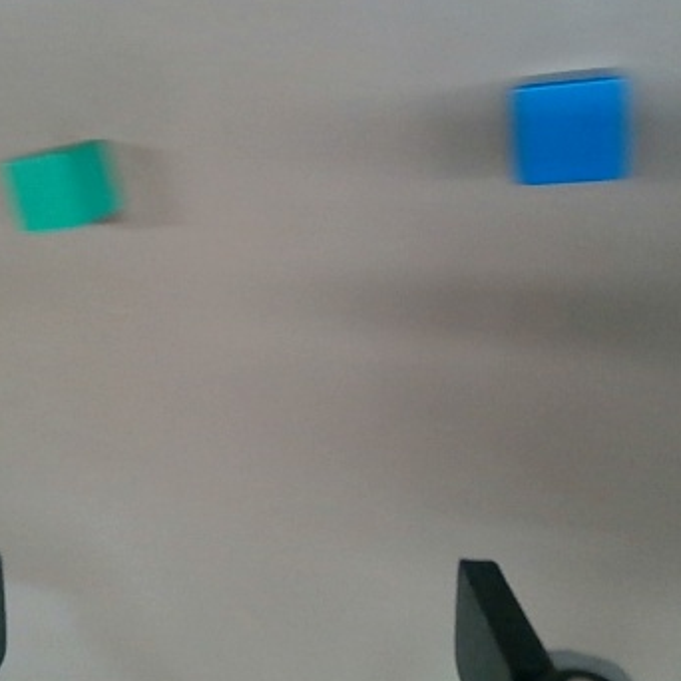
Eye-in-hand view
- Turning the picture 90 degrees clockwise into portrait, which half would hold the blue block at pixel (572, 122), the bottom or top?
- bottom
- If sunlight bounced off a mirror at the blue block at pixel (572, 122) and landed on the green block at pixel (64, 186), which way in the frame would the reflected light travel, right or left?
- left
